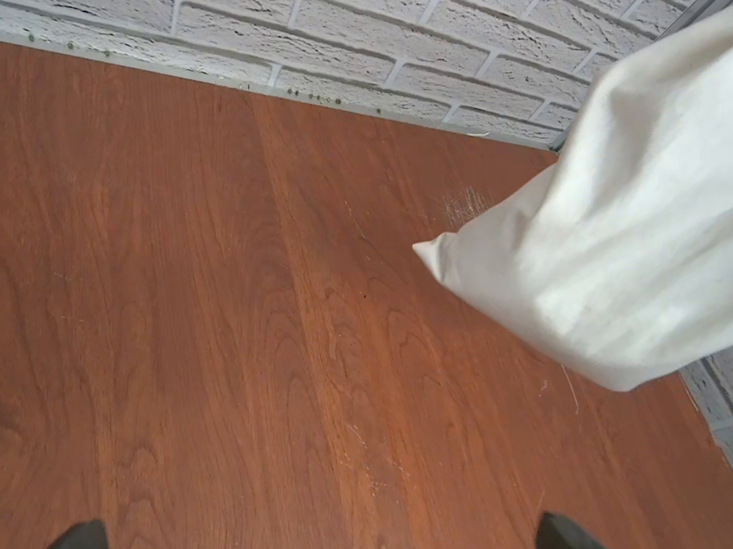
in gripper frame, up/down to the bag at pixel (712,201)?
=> Up 2.2 centimetres.
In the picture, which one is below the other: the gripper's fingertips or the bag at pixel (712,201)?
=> The gripper's fingertips.
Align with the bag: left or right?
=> Right.
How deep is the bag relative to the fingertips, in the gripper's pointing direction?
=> 14.6 centimetres.
